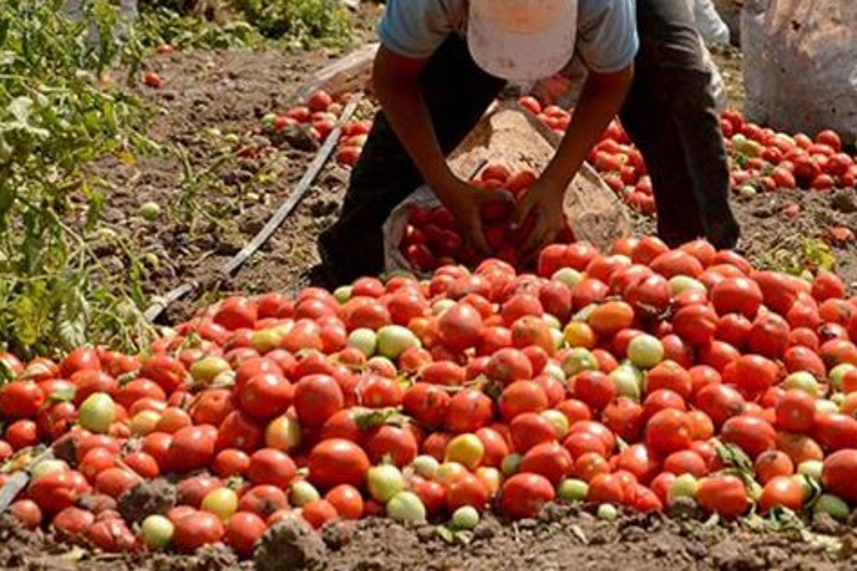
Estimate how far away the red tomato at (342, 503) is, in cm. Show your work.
Opposite edges: (335, 486), (359, 518)
True size ≈ 8.3 cm
Size in pixels = √((359 - 335)² + (518 - 486)²) = 40 px
Focal length ≈ 1620 px
Depth = focal length × true size / size in pixels = 1620 × 8.3 / 40 = 336.2 cm
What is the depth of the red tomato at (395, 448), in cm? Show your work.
Opposite edges: (365, 446), (418, 446)
True size ≈ 11.6 cm
Size in pixels = 418 - 365 = 53 px
Depth = focal length × true size / size in pixels = 1620 × 11.6 / 53 = 354.6 cm
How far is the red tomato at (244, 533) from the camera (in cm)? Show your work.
Opposite edges: (255, 513), (234, 551)
True size ≈ 8.9 cm
Size in pixels = √((255 - 234)² + (551 - 513)²) = 43 px
Depth = focal length × true size / size in pixels = 1620 × 8.9 / 43 = 335.3 cm
